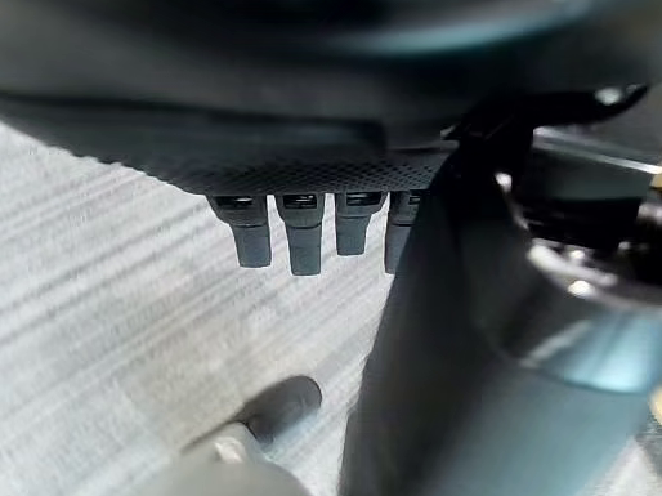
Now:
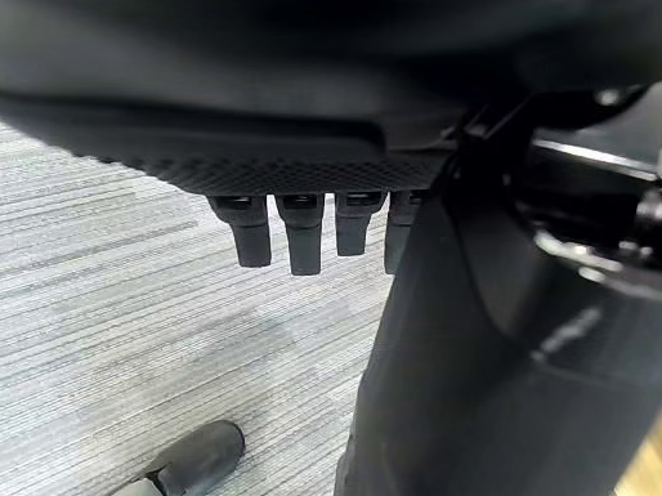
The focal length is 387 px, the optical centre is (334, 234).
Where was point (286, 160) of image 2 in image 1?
on the gripper
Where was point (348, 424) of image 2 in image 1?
hidden
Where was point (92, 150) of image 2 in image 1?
on the gripper
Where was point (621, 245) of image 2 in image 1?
on the gripper
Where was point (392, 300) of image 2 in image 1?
on the gripper
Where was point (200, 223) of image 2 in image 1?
hidden
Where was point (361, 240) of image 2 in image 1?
on the gripper
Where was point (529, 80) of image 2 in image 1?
on the gripper
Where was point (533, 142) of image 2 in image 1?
on the gripper
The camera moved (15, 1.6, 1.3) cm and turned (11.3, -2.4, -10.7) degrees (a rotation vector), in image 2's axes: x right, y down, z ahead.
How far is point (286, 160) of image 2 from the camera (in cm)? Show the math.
In image 1: it moves with the camera, so can't triangulate
Estimated depth: about 7.4 cm
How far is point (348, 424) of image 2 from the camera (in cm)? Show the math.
In image 1: hidden, so can't triangulate
Estimated depth: about 53.4 cm
